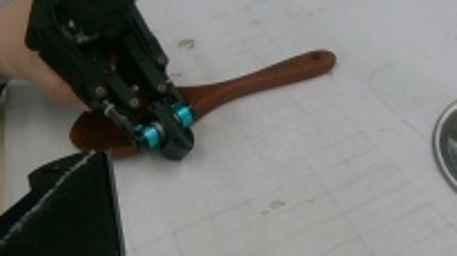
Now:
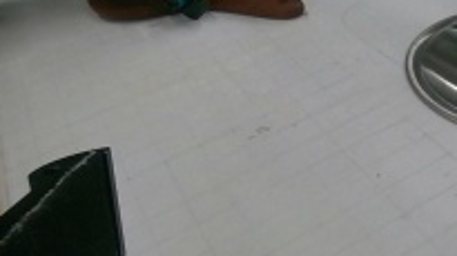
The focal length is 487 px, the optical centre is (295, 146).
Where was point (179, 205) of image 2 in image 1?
out of view
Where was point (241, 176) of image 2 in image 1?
out of view
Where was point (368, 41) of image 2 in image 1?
[395, 109]
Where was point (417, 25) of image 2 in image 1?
[448, 95]
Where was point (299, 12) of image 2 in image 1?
[328, 68]
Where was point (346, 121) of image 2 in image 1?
[366, 201]
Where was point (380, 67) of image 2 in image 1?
[405, 141]
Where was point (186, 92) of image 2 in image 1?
[202, 153]
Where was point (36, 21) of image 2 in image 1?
hidden
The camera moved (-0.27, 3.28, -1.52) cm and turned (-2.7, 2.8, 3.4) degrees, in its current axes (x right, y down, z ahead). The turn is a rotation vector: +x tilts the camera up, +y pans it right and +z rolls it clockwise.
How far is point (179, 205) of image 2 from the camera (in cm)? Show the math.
In image 1: out of view, so can't triangulate
Depth: about 27.4 cm
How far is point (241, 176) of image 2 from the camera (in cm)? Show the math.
In image 1: out of view, so can't triangulate
Depth: about 28.4 cm
